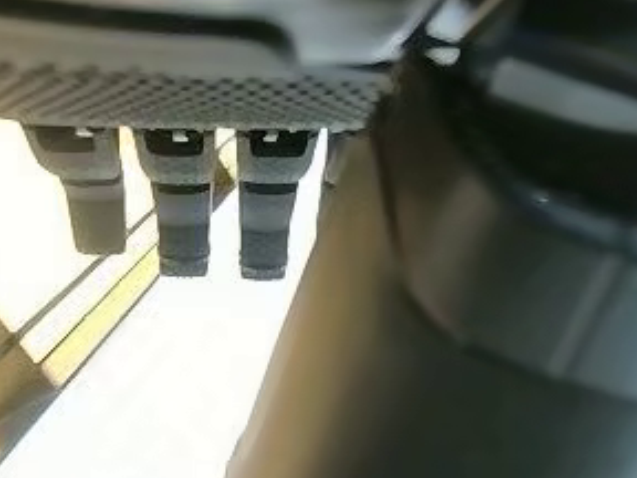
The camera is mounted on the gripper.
In camera coordinates, the point at (x=412, y=264) has a depth of 5.0 cm.
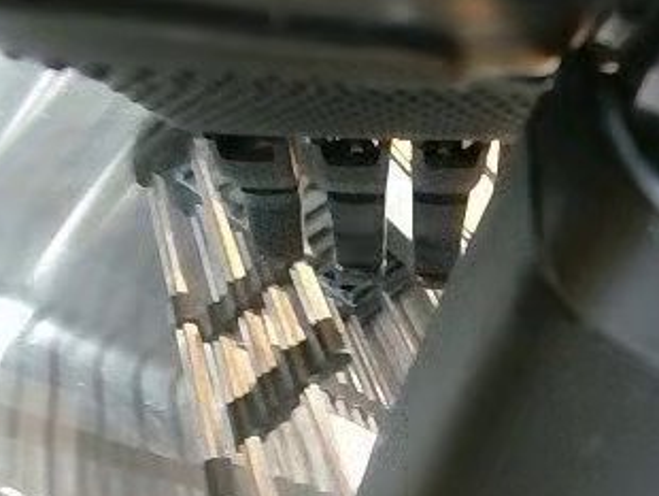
In camera coordinates, the point at (x=424, y=437) has a depth of 6.3 cm.
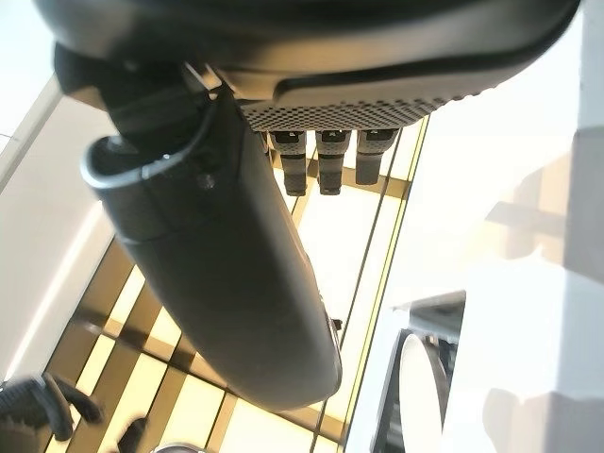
In camera coordinates, the point at (x=225, y=336) has a depth of 6.6 cm.
